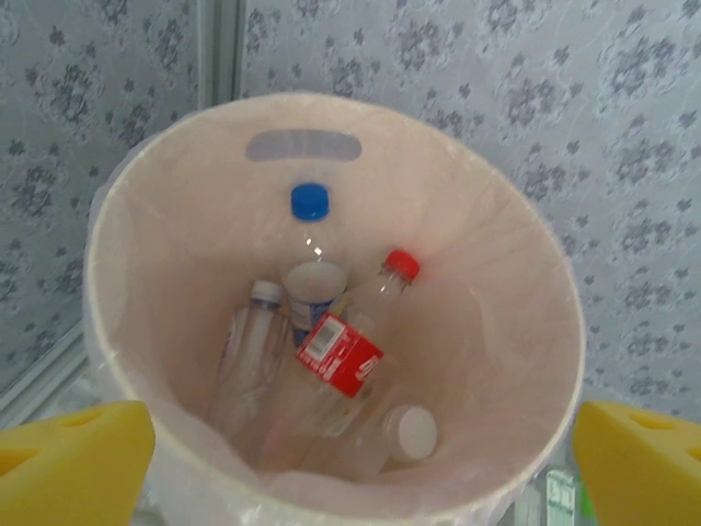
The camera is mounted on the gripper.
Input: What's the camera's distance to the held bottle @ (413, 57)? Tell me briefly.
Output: No held bottle in view, so I can't say.
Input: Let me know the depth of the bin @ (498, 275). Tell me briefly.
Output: Roughly 30.7 cm.
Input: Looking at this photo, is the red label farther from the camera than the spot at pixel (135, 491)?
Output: Yes
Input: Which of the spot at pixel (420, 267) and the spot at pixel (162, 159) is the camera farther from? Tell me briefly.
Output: The spot at pixel (420, 267), it's more distant.
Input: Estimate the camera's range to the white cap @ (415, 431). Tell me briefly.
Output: Somewhere near 33.3 cm.
